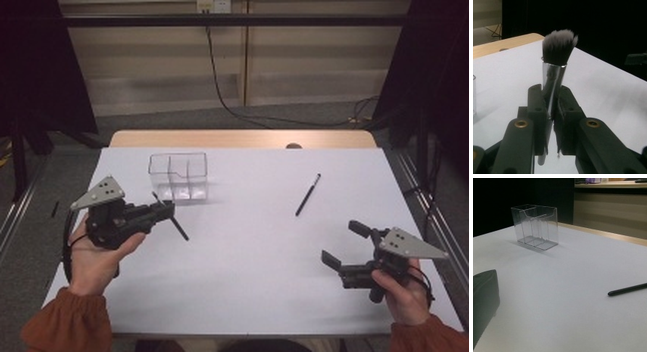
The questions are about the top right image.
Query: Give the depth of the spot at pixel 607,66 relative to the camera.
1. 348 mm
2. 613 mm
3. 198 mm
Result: 2
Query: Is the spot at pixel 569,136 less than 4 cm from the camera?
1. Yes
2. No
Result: 2
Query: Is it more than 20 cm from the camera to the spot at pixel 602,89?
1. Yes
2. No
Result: 1
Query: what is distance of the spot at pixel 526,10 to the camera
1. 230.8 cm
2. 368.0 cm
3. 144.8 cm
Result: 3
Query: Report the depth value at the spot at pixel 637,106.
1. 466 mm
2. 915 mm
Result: 1
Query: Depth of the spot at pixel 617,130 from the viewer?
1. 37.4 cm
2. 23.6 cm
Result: 1
